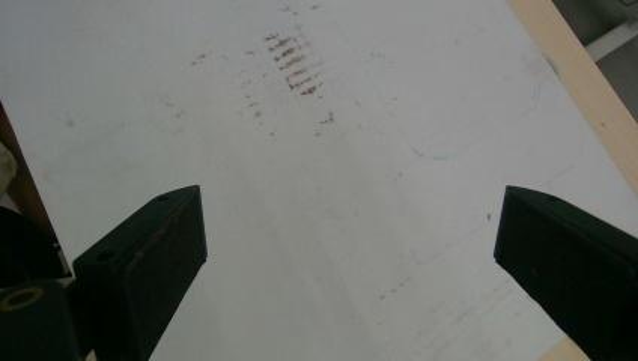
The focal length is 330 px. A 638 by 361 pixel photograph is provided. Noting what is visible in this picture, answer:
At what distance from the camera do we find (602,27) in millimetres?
1118

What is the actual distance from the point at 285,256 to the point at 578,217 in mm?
226

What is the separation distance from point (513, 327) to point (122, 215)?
0.352m

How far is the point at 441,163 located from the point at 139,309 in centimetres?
30.0

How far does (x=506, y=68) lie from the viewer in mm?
353

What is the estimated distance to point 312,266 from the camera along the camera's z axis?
10.93 inches

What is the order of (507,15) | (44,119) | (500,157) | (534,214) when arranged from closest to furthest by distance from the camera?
(534,214), (44,119), (500,157), (507,15)

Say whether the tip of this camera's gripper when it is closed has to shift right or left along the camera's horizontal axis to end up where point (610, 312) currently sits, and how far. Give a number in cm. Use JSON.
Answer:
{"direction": "right", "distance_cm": 4.8}

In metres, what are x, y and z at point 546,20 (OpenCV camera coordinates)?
(0.276, -0.194, 0.390)

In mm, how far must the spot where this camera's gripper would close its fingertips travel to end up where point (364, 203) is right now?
187

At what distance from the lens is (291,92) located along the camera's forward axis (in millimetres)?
309

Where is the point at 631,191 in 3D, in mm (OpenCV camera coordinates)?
(330, 11, 342)

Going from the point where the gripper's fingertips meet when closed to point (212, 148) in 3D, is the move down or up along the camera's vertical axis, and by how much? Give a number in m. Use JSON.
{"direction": "up", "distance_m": 0.037}

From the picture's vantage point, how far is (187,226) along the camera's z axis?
8.5 centimetres

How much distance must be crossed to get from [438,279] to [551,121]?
215mm

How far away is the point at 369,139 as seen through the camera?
0.310 m

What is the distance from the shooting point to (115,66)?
29.0 centimetres

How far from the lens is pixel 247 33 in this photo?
31.6cm

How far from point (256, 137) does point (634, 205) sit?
15.46 inches

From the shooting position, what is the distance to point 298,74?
0.314m

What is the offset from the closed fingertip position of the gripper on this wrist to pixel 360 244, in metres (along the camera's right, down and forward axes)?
(0.029, 0.047, 0.176)

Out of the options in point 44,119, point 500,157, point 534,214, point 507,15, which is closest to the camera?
point 534,214

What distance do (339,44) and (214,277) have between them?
24.9 cm

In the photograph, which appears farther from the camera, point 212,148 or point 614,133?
point 614,133

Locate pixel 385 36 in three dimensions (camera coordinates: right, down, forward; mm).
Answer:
(71, -150, 339)

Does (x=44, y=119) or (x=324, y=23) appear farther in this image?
(x=324, y=23)
